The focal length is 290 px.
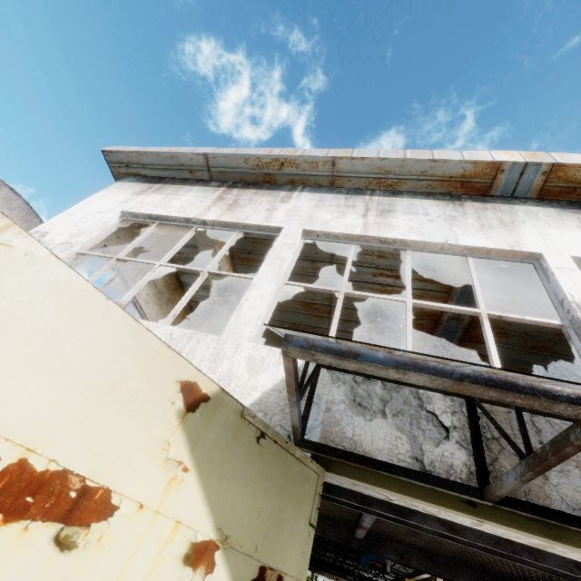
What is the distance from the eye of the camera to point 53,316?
4.35 feet

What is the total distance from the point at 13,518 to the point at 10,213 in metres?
84.9

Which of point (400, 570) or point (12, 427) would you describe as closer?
point (12, 427)

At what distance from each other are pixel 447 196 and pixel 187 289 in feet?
28.3

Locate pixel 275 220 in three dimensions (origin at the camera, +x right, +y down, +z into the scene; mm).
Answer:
(-289, -1359, 5609)

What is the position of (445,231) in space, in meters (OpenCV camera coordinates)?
(2.66, -1.02, 4.99)

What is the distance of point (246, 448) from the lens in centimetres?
188

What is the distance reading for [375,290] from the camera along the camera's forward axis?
27.5 feet

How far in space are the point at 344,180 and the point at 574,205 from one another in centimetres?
429

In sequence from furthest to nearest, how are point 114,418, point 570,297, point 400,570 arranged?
point 400,570 > point 570,297 > point 114,418

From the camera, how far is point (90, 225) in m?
5.88

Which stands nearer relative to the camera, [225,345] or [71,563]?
[71,563]

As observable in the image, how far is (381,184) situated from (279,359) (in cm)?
490

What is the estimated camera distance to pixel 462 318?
8.23 m

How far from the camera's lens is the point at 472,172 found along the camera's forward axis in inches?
227

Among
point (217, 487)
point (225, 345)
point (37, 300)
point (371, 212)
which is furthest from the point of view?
point (371, 212)

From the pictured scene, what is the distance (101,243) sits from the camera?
711 cm

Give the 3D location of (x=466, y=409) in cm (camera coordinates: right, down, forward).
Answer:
(165, 112, 273)

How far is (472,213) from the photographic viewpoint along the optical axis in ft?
17.6

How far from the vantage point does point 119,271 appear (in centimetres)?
784

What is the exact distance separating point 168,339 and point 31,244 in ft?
7.83

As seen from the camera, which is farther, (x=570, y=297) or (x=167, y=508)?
(x=570, y=297)

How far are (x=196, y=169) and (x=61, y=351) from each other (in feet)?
22.9
